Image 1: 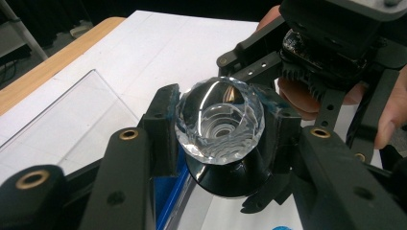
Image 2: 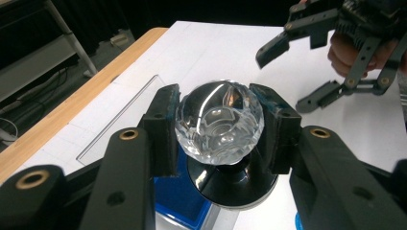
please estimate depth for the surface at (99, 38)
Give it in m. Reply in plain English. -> Depth: 2.021 meters.
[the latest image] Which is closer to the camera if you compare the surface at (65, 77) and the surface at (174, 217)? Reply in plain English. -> The surface at (174, 217) is in front.
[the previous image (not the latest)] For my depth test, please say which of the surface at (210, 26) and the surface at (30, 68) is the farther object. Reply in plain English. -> It's the surface at (30, 68).
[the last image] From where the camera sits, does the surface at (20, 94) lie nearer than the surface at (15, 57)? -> No
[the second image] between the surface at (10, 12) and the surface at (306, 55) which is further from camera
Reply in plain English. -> It would be the surface at (10, 12).
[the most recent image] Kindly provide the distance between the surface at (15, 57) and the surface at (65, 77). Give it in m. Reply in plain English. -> It comes to 0.506 meters.
